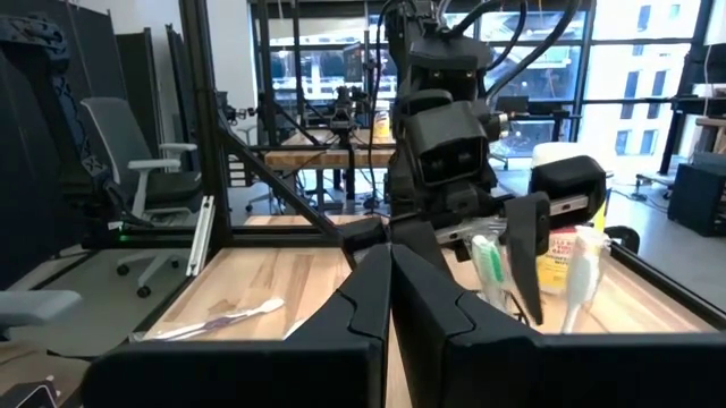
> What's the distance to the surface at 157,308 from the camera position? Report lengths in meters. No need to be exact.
0.5 meters
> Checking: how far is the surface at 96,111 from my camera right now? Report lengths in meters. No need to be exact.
1.9 meters
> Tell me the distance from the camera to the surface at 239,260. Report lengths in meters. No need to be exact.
0.7 meters
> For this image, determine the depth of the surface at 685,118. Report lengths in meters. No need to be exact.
3.5 meters
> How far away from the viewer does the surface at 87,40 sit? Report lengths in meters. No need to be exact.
2.8 meters
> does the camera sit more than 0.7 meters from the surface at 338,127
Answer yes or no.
yes
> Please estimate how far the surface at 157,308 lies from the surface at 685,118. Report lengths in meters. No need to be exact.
4.6 meters
